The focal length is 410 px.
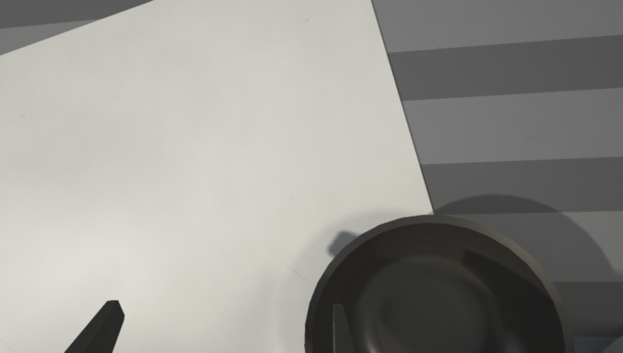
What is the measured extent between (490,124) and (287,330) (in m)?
0.128

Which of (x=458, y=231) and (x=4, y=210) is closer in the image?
(x=458, y=231)

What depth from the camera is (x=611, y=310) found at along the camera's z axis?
0.551ft

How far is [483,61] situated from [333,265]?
11.0 centimetres

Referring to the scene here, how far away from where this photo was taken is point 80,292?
0.662 ft

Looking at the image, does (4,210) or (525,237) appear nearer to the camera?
(525,237)

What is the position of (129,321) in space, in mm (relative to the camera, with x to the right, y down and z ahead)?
(-87, 69, 197)

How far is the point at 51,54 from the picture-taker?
0.689 ft

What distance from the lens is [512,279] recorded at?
0.157 meters

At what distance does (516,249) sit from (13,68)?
0.251m

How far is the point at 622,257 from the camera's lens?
168 mm

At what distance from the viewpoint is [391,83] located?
0.184 m

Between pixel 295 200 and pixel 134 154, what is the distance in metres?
0.083

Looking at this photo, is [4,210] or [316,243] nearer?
[316,243]

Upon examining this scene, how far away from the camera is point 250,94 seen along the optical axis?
0.194m

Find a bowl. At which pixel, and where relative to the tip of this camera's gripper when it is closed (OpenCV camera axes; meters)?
(438,293), offset (0.080, 0.008, 0.047)

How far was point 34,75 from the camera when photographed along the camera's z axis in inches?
8.30

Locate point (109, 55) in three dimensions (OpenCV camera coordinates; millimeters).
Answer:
(-101, -60, 205)
